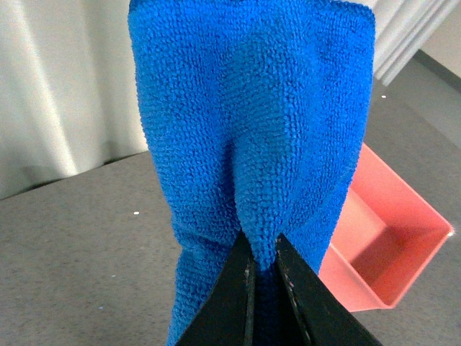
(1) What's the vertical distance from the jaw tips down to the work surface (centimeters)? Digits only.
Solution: 37.5
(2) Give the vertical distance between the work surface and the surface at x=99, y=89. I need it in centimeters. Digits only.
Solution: 16.0
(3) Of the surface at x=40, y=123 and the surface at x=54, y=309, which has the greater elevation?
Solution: surface at x=40, y=123
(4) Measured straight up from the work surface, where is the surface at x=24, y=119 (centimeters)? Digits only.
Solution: 13.6
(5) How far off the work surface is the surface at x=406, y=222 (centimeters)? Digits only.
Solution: 6.5
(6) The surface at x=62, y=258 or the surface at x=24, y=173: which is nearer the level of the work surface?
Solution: surface at x=62, y=258
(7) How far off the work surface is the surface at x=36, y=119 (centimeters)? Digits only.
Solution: 14.0
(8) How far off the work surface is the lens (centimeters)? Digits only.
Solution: 46.4
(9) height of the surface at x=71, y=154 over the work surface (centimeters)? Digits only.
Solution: 6.7
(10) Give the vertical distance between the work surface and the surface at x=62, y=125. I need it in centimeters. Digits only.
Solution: 13.7
